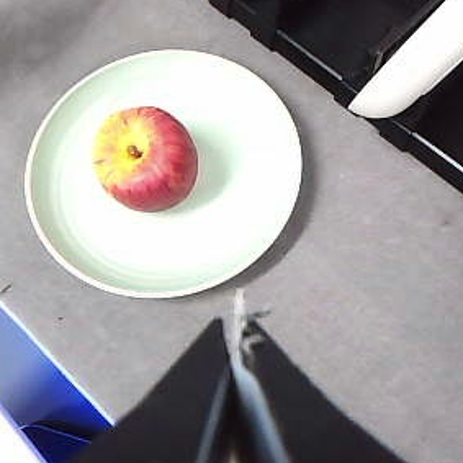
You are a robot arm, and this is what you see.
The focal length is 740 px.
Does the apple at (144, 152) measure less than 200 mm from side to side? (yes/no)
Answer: yes
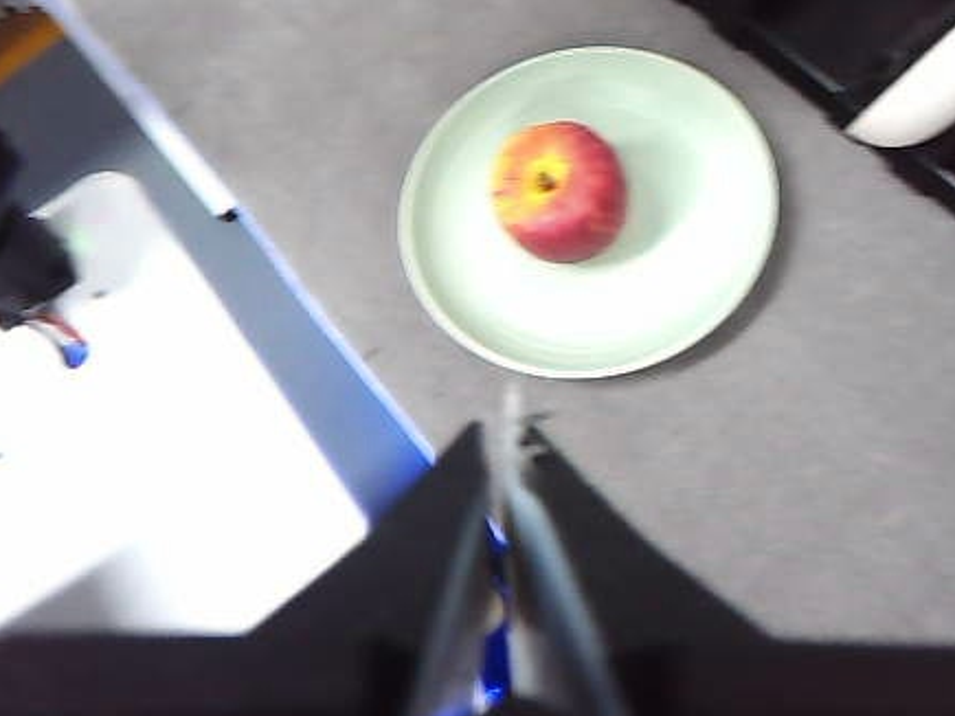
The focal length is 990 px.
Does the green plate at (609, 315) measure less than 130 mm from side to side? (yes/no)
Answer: no
